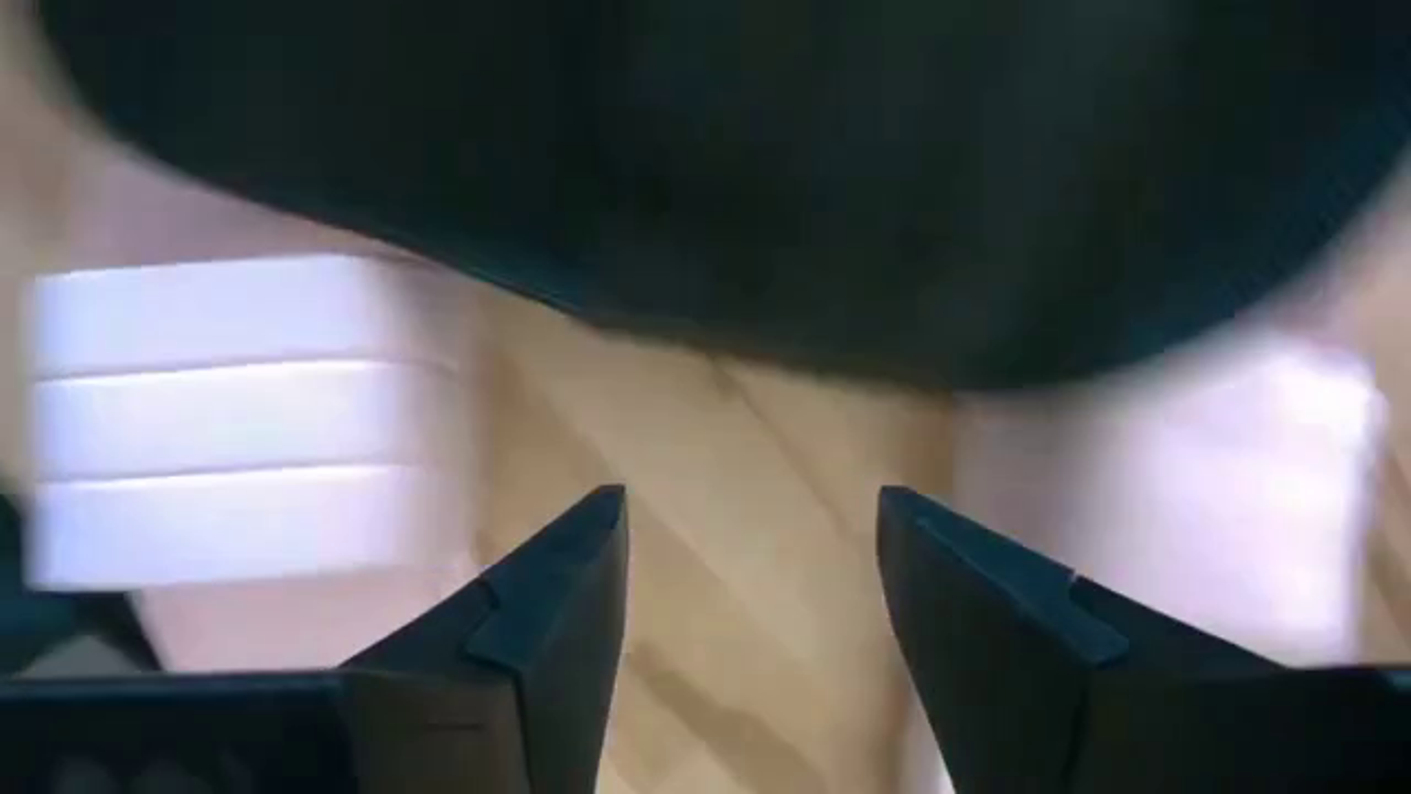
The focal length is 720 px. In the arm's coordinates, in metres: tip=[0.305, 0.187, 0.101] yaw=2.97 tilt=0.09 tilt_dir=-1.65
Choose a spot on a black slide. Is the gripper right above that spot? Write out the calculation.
Black slide: at (728, 199)
Where the gripper would land: (741, 371)
Offset right in the picture ≈ -0.005 m
Offset up in the picture ≈ 0.047 m
Picture right, in the arm's axes = (cos(yaw), sin(yaw)) = (cos(2.97), sin(2.97)) = (-0.985, 0.171)
Picture up, in the arm's axes = (-sin(yaw), cos(yaw)) = (-0.171, -0.985)
Move = offset right × picture right + offset up × picture up = -0.005 × (-0.985, 0.171) + 0.047 × (-0.171, -0.985) = (-0.003, -0.047) m
Goal = tip + move = (0.305, 0.187) + (-0.003, -0.047) = (0.302, 0.140) m
Length of the move = √((-0.003)² + (-0.047)²) = 0.047 m
Lined up (within 0.02 m)? 0.047 ≥ 0.02, so no
